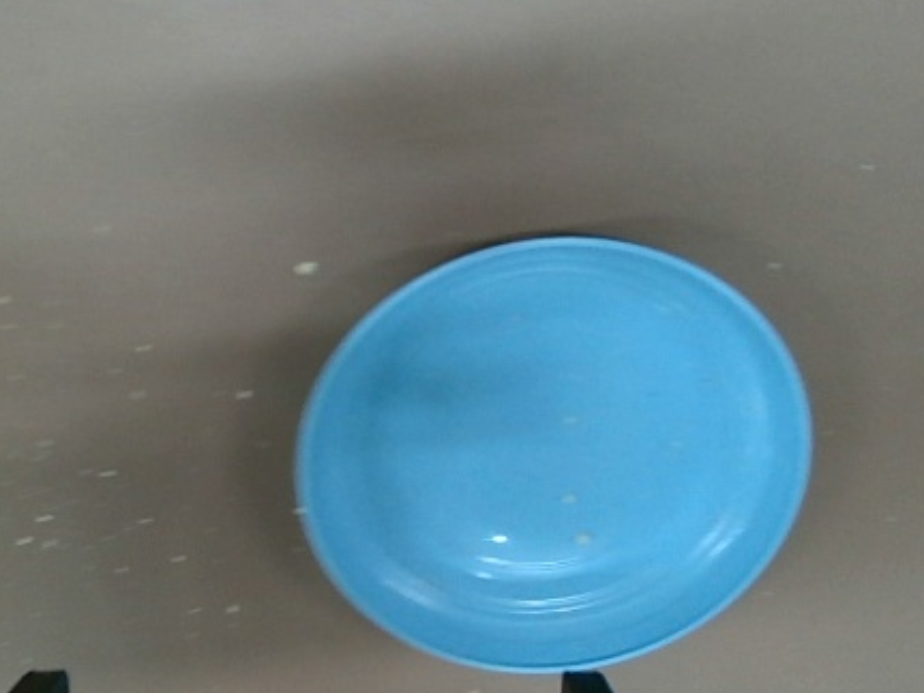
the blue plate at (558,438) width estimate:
0.20 m
